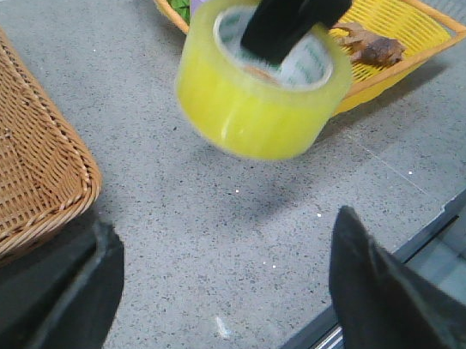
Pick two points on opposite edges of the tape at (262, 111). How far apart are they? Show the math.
Real span: about 10.1 cm
Edges: (184, 49), (332, 114)
Span in pixels = sqrt((332 - 184)^2 + (114 - 49)^2) = 162 px
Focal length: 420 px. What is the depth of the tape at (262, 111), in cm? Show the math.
Depth = focal length * real span / span in pixels = 420 * 10.1 / 162 = 26.2 cm
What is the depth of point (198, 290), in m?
0.333
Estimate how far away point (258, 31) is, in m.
0.287
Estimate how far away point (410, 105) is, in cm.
51.7
